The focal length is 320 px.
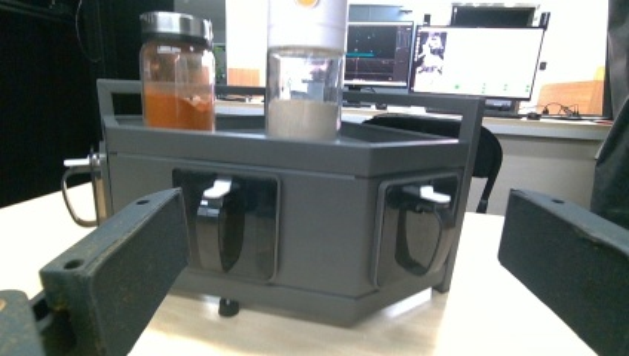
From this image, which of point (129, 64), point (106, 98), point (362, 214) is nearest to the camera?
point (362, 214)

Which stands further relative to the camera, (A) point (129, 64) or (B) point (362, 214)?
(A) point (129, 64)

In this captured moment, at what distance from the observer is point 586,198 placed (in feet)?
4.78

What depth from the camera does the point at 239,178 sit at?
0.20 metres

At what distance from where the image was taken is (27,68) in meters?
1.24

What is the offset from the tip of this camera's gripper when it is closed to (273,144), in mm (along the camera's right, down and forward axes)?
(-33, -29, 82)

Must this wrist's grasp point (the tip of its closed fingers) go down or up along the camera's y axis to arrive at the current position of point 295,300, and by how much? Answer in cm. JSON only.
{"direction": "down", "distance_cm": 7.1}

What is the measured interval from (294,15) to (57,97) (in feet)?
5.20

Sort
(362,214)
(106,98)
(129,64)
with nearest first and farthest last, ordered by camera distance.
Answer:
(362,214)
(106,98)
(129,64)

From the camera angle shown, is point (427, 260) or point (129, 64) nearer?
point (427, 260)

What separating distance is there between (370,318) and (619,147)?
1.34 metres

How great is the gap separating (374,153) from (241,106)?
162.0cm

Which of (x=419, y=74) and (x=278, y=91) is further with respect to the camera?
(x=419, y=74)

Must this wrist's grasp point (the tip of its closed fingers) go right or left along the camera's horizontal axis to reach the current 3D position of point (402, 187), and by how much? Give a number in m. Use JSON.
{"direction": "right", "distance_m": 0.046}

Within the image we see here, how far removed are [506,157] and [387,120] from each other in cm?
89.9

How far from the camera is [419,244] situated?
7.94 inches

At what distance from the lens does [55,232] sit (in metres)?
0.32

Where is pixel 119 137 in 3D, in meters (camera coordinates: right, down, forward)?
(-0.131, -0.028, 0.217)

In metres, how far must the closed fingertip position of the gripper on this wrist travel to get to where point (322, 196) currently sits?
0.08

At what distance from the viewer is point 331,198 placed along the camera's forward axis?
0.19 metres

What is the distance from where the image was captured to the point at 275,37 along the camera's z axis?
21.4 cm

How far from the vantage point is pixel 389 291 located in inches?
8.56

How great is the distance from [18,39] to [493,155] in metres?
1.71

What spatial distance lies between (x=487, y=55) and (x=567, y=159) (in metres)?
0.64

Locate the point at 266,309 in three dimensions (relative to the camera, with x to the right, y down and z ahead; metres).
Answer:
(-0.034, 0.094, 0.233)

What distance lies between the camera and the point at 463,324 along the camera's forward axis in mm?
237

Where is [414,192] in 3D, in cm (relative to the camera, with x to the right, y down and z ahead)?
(6.2, 0.8, 19.5)
